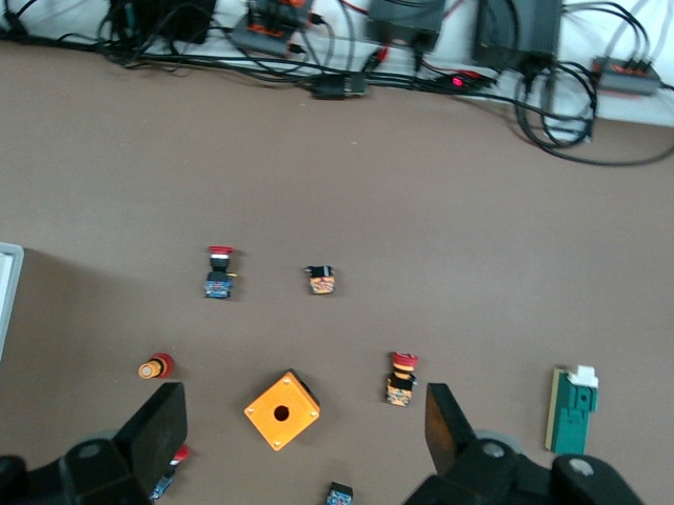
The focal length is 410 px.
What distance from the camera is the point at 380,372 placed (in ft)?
2.060

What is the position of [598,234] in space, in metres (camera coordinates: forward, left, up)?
(0.652, -0.417, 0.038)

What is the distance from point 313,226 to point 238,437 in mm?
342

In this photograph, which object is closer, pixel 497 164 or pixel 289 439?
pixel 289 439

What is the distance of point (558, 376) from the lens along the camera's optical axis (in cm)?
61.7

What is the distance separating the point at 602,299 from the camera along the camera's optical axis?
0.643 metres

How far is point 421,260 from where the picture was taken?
25.38 inches

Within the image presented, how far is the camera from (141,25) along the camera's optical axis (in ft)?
2.089

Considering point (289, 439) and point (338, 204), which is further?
point (338, 204)

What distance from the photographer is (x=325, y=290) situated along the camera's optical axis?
610mm

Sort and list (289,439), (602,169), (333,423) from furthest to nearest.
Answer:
(602,169) → (333,423) → (289,439)

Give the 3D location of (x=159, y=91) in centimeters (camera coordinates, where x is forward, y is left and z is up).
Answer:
(66.5, 29.6, 27.3)

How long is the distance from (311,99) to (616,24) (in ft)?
1.748

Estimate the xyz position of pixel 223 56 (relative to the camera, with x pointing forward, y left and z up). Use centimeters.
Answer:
(67.1, 19.2, 33.3)

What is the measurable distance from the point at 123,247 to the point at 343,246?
1.140 feet

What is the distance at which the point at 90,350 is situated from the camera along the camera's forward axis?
626mm

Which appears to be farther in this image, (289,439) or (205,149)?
(205,149)

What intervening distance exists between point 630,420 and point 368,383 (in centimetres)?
41.0

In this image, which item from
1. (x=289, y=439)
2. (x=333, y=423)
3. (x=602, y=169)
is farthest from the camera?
(x=602, y=169)

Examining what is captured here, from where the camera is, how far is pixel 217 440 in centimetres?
61.6

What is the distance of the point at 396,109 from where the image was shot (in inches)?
26.15

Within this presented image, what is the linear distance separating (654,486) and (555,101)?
620 mm

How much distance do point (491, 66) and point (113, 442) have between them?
723 mm
